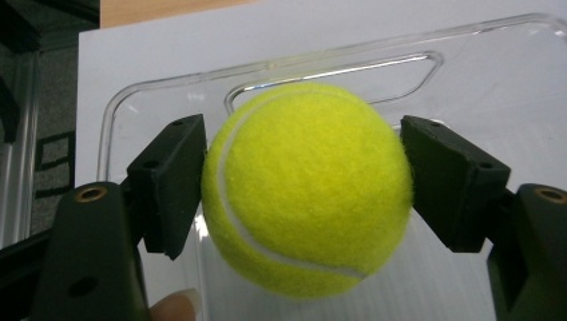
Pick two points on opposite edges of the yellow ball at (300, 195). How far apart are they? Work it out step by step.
Real span: about 5.4 cm
Opposite edges: (231, 265), (380, 116)
Apparent span = sqrt((380 - 231)^2 + (265 - 116)^2) = 211 px
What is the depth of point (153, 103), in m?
0.102
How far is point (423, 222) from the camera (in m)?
0.152
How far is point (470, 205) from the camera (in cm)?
7.6
